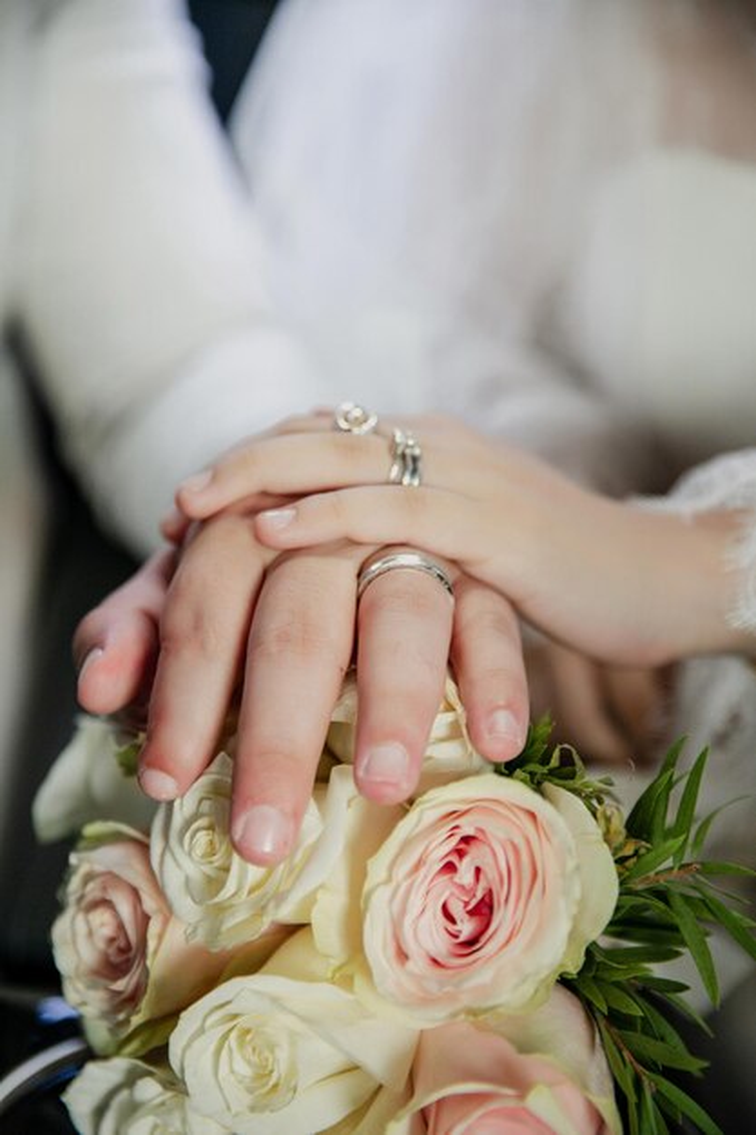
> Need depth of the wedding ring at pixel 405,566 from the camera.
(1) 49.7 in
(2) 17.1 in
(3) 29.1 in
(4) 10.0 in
(2) 17.1 in
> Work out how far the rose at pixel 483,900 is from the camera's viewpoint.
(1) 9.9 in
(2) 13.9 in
(2) 13.9 in
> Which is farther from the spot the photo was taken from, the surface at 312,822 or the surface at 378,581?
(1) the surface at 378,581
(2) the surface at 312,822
(1) the surface at 378,581
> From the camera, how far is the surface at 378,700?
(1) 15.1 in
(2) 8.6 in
(1) 15.1 in
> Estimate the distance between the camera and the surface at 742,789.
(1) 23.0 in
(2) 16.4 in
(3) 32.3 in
(2) 16.4 in
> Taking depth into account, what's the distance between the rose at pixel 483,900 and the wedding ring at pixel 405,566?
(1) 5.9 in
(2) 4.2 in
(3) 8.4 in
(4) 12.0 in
(2) 4.2 in
